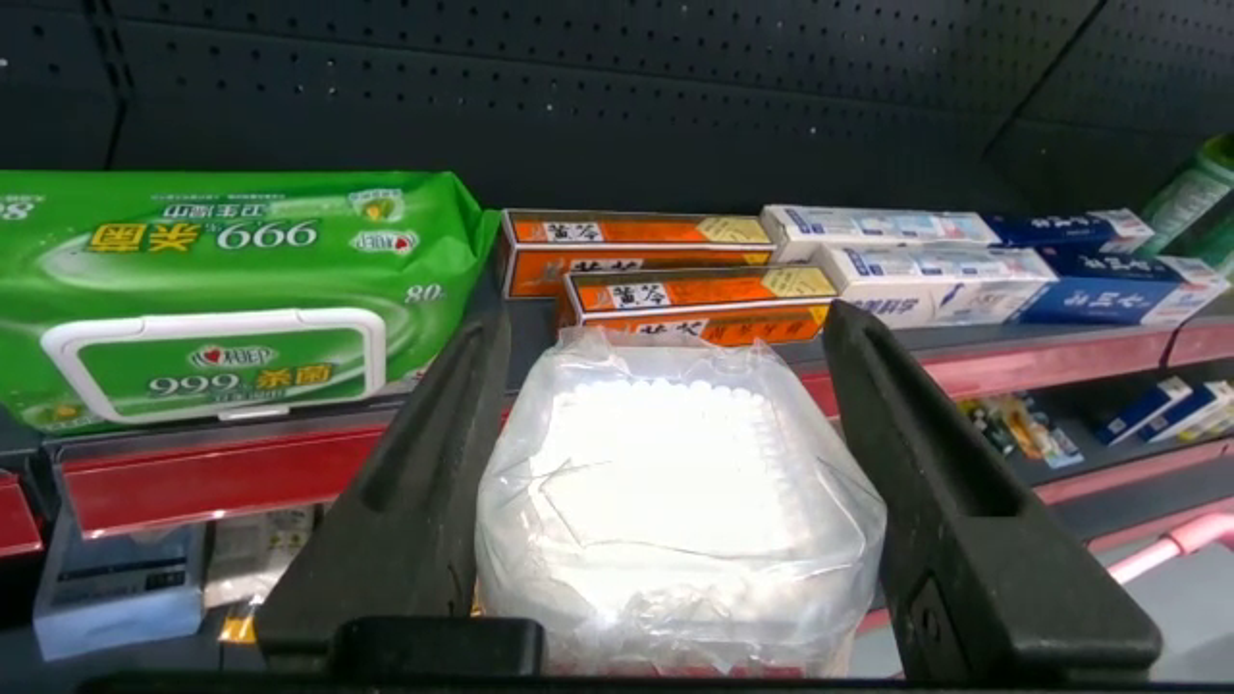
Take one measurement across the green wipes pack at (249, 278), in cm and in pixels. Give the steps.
Real size ≈ 10.6 cm
Endpoints: (249, 174), (249, 415)
Apparent size = 415 - 174 = 241 px
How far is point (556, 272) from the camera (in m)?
0.390
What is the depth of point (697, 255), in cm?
41.7
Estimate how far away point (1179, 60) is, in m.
0.751
